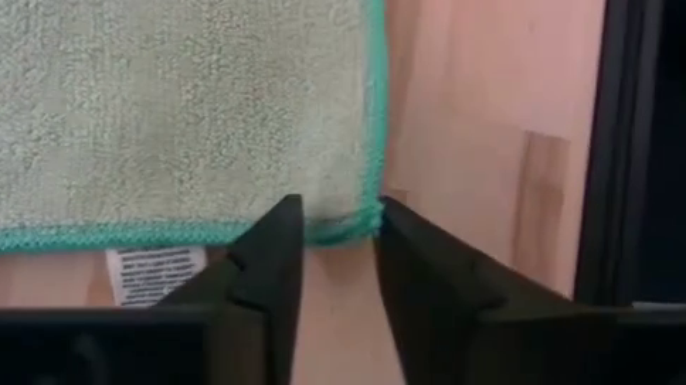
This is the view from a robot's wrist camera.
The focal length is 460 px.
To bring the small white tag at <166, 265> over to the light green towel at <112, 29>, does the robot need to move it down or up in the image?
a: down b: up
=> b
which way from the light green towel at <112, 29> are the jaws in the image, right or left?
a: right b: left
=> a
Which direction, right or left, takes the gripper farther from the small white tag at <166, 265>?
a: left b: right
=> b
